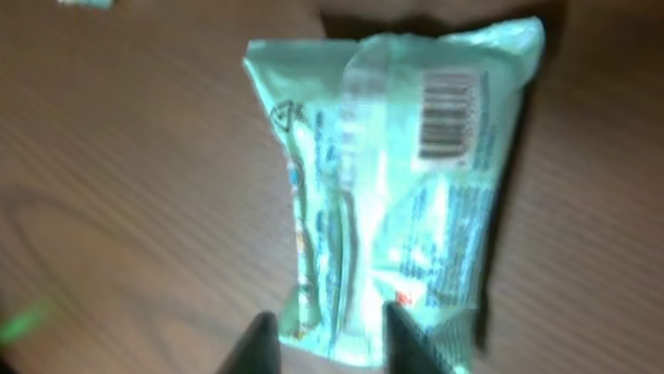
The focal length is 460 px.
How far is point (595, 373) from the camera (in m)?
0.153
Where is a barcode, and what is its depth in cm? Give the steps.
Position in the image: (450, 85)
Opposite edges: (444, 163), (451, 70)
Size in pixels = √((451 - 444)² + (163 - 70)²) = 93 px
True size ≈ 2.4 cm
Depth = focal length · true size / size in pixels = 460 · 2.4 / 93 = 11.9 cm
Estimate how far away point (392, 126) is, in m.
0.121
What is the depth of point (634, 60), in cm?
12.3
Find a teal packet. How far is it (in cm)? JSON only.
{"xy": [394, 106], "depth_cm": 11.9}
